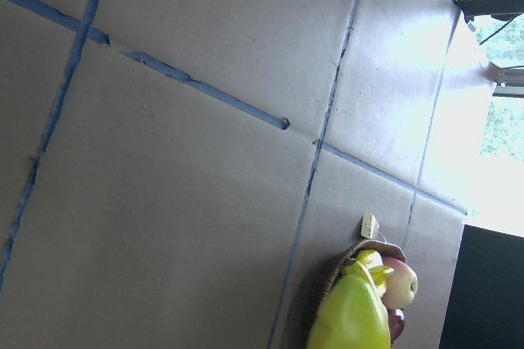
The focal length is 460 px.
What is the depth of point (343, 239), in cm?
73.1
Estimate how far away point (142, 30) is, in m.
0.411
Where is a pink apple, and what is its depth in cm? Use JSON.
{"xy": [398, 296], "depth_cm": 73.0}
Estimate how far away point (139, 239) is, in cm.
43.4
